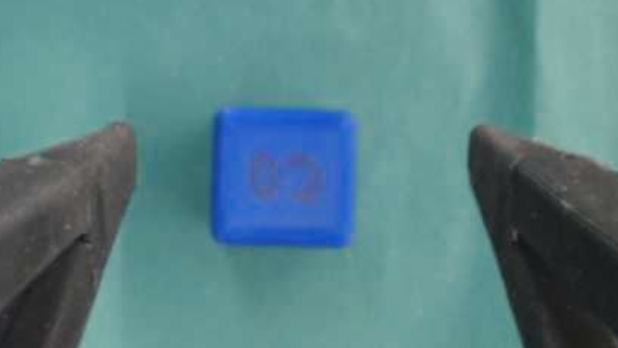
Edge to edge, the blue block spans 4 cm.
